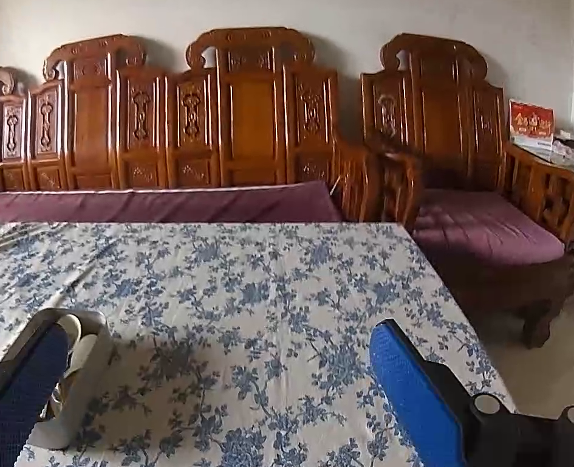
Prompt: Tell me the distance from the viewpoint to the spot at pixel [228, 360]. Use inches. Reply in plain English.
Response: The spot at pixel [228, 360] lies at roughly 19.2 in from the camera.

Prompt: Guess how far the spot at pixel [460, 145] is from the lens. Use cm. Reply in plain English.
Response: The spot at pixel [460, 145] lies at roughly 148.2 cm from the camera.

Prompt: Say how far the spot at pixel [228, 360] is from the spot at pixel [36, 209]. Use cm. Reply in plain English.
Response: The direct distance between the spot at pixel [228, 360] and the spot at pixel [36, 209] works out to 120.2 cm.

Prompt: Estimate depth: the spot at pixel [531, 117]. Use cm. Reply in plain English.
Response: Relative to the camera, the spot at pixel [531, 117] sits at a depth of 144.2 cm.

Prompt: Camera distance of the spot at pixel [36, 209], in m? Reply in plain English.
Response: The distance from the camera to the spot at pixel [36, 209] is 1.236 m.

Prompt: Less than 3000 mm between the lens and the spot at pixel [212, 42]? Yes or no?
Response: yes

